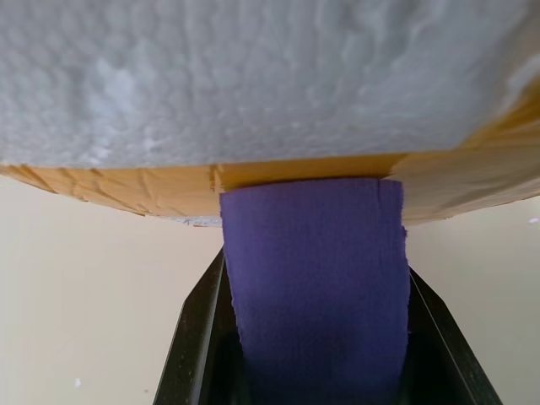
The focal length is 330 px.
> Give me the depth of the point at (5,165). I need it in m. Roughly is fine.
0.07 m
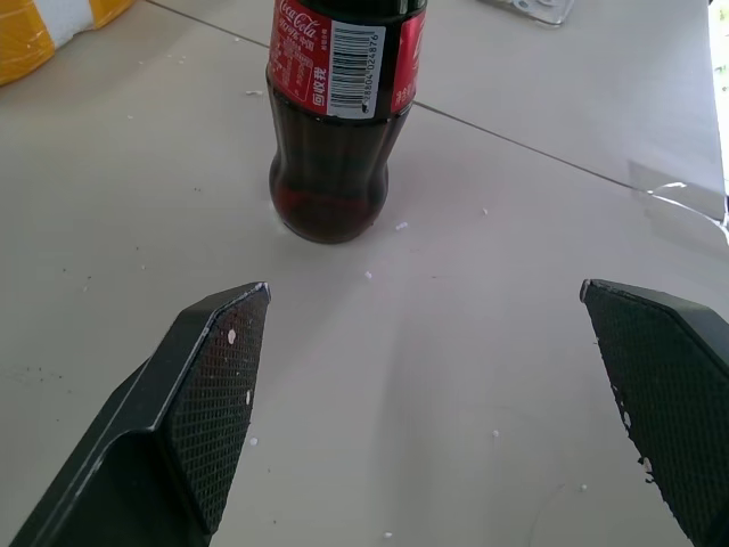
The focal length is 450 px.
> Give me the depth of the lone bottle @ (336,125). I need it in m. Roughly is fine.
0.16 m
